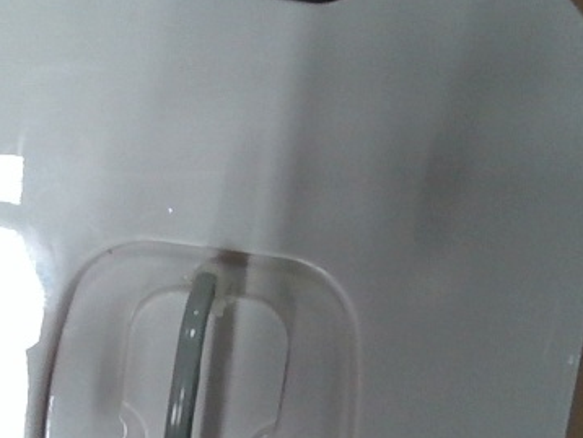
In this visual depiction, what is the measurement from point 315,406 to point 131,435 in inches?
2.37

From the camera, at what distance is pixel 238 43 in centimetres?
19.5

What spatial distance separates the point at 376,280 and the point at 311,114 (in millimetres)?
55

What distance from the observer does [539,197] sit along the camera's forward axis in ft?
0.693

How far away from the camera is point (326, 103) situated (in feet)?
0.653

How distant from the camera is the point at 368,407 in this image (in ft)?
0.665

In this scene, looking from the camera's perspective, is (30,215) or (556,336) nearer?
(30,215)

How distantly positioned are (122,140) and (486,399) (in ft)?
0.464

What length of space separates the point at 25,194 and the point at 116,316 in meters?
0.047

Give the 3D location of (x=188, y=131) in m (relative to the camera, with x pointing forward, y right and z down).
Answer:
(0.195, -0.032, -0.027)

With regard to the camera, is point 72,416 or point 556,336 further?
point 556,336

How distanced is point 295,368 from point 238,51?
0.331 ft

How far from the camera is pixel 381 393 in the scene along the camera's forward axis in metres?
0.200

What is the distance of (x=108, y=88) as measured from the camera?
191 millimetres

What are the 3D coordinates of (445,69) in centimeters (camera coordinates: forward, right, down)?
(20.6, 4.7, -4.6)

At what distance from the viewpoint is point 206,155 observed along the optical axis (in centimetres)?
19.6

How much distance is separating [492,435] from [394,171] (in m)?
0.091

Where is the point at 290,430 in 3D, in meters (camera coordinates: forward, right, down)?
(0.202, 0.000, 0.069)

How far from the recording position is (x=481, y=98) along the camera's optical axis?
0.208 m

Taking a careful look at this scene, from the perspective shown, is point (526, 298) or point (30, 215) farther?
point (526, 298)

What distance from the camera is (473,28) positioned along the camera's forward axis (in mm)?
207
